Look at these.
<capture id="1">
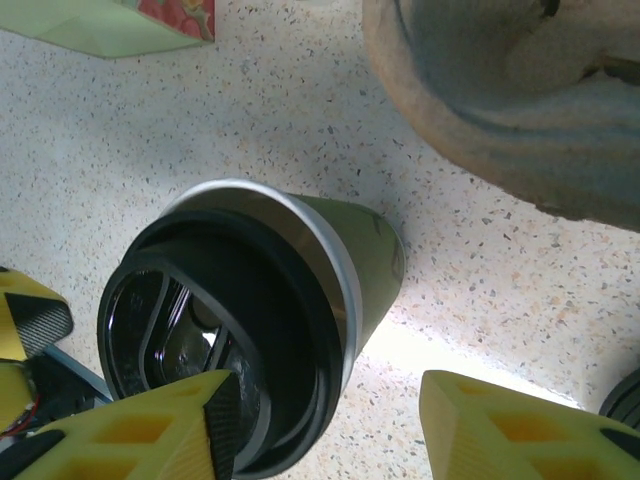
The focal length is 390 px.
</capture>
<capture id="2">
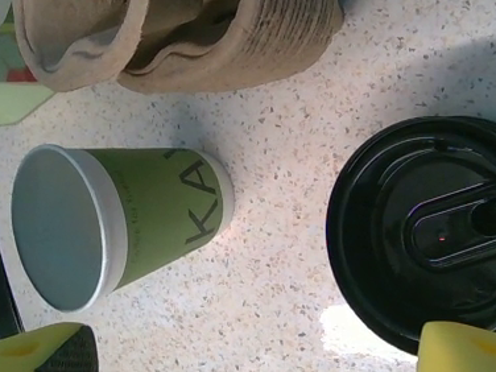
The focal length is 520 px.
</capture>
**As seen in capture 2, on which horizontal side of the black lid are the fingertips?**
left

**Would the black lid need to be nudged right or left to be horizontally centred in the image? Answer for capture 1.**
right

